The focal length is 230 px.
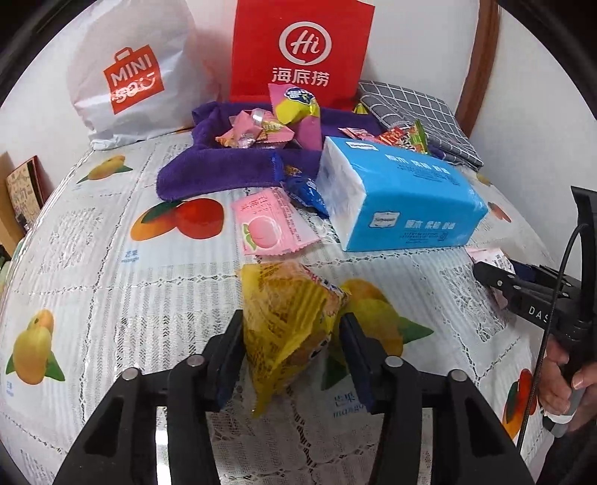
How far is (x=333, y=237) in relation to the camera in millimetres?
181

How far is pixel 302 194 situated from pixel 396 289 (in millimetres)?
100

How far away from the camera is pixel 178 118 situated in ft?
0.909

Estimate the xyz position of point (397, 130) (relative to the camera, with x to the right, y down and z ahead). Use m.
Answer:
(0.167, -0.209, 0.304)

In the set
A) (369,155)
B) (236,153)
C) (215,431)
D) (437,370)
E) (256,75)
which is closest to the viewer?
(215,431)

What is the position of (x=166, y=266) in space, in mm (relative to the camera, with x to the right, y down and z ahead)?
(-88, 5, 141)

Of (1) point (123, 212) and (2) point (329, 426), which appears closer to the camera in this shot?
(2) point (329, 426)

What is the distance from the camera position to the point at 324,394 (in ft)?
0.334

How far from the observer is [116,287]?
12.2 cm

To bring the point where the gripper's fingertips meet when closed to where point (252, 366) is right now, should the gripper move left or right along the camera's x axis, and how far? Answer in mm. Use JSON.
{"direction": "left", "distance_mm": 19}

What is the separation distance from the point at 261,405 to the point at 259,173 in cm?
18.1

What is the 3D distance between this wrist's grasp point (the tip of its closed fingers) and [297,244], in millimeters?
48

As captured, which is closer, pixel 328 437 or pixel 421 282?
pixel 328 437

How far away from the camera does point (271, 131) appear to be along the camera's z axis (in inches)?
7.04

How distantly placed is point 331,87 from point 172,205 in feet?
1.097

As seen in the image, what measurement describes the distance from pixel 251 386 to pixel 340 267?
0.324ft

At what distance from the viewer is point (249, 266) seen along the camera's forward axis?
10.6cm

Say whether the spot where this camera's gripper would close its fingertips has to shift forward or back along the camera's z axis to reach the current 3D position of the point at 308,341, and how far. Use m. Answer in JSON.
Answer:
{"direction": "back", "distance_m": 0.043}

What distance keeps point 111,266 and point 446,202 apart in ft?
0.857

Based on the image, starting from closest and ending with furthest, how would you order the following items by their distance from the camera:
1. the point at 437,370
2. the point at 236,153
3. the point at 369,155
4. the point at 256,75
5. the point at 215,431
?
the point at 215,431
the point at 437,370
the point at 369,155
the point at 236,153
the point at 256,75

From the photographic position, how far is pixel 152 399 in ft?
0.195

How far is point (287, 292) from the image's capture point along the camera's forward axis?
0.308 ft

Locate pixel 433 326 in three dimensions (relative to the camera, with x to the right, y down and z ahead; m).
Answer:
(0.098, 0.047, 0.137)

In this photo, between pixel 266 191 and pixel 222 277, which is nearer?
pixel 222 277

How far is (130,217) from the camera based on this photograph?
164 mm

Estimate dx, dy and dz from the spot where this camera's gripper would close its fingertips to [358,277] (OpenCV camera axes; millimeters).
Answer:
(44, -22, 26)
